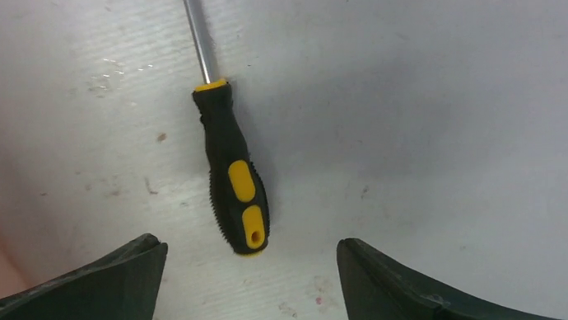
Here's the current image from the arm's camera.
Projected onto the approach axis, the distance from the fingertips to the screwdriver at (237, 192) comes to 0.8 in.
